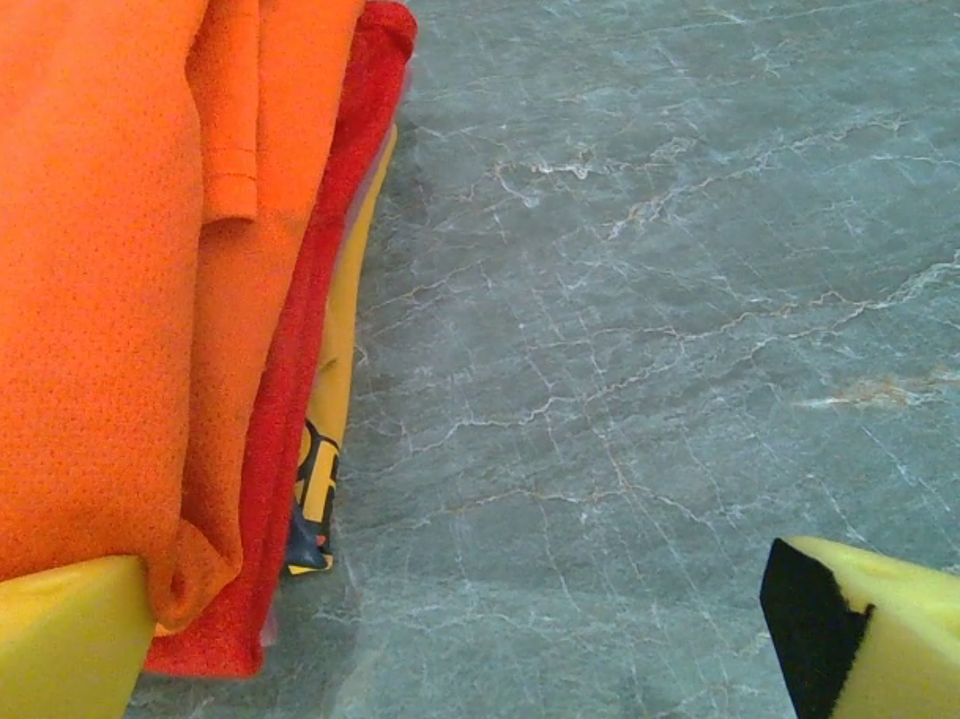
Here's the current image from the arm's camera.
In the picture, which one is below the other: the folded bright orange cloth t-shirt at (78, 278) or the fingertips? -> The fingertips appear below the folded bright orange cloth t-shirt at (78, 278) in the picture.
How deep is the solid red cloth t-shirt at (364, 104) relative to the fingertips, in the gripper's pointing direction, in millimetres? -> Roughly 138 mm.
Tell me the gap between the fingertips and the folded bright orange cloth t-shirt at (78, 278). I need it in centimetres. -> Something like 7.1 cm.
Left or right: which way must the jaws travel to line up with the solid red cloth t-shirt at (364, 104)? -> For the solid red cloth t-shirt at (364, 104), it's left.
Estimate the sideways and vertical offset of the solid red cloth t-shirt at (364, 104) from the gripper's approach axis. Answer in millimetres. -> To center the solid red cloth t-shirt at (364, 104) on the tool axis, the gripper moves 29 mm to the left and 54 mm up.
